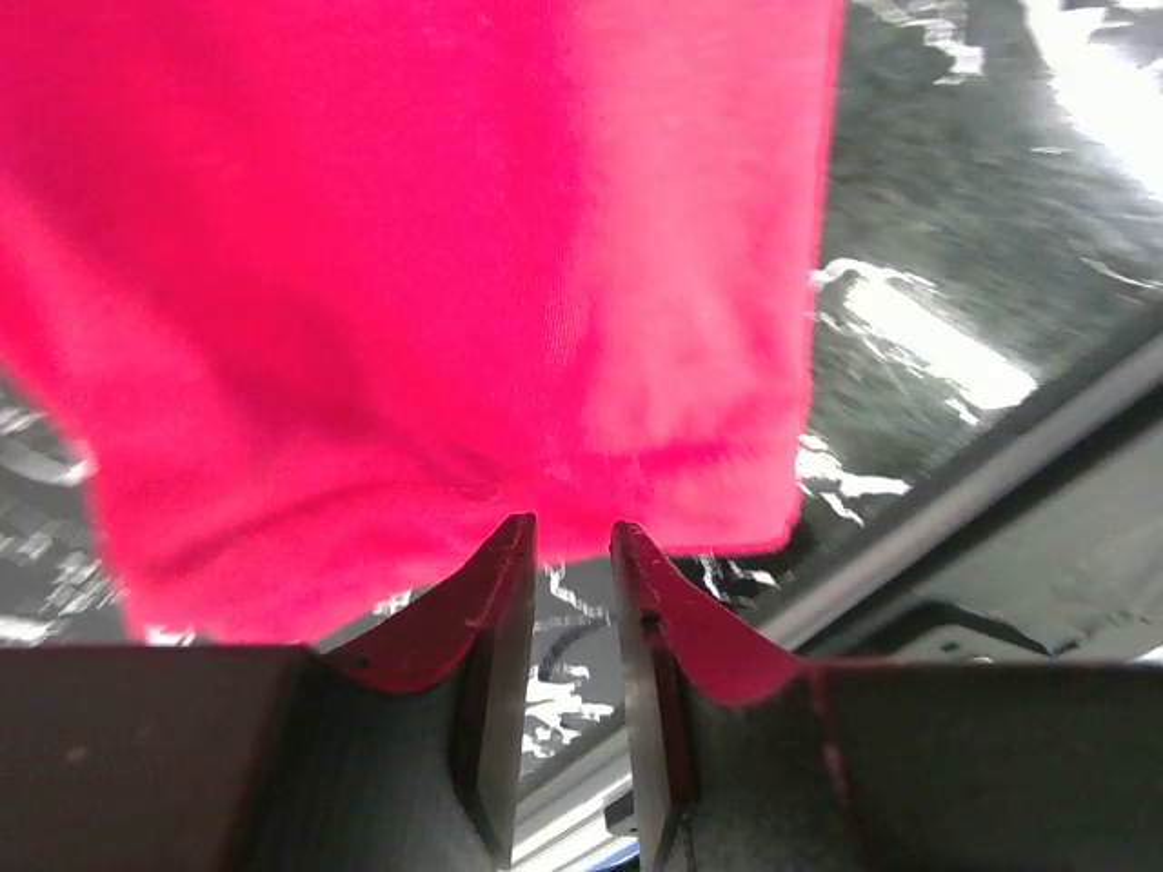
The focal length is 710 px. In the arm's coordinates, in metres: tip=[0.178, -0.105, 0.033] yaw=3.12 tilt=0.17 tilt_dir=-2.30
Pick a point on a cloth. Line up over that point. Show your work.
Cloth: at (373, 277)
Going straight down, the gripper lands at: (569, 489)
Error right in the picture ≈ -0.035 m
Error up in the picture ≈ 0.050 m
Picture right, in the arm's axes = (cos(yaw), sin(yaw)) = (cos(3.12), sin(3.12)) = (-1.000, 0.022)
Picture up, in the arm's axes = (-sin(yaw), cos(yaw)) = (-0.022, -1.000)
Move = error right × picture right + error up × picture up = -0.035 × (-1.000, 0.022) + 0.050 × (-0.022, -1.000) = (0.034, -0.051) m
Target = tip + move = (0.178, -0.105) + (0.034, -0.051) = (0.212, -0.156) m
Distance to move = √(0.034² + (-0.051)²) = 0.061 m
Lined up before the move (within 0.02 m)? 0.061 ≥ 0.02, so no
